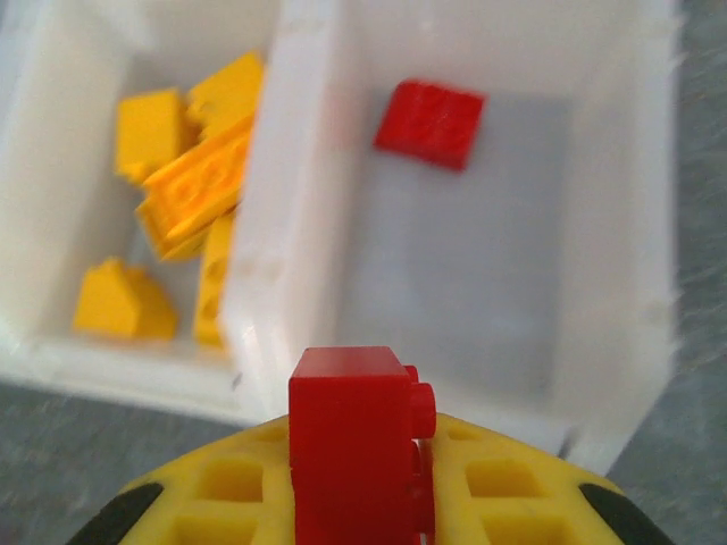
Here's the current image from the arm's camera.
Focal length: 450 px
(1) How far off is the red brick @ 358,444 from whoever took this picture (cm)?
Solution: 6.8 centimetres.
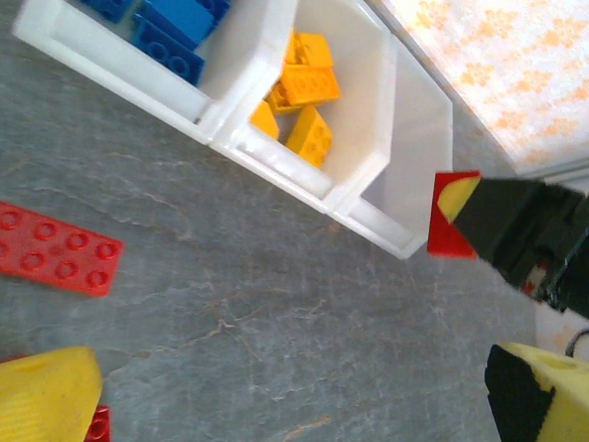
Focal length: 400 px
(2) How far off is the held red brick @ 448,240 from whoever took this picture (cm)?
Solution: 27.9 centimetres.
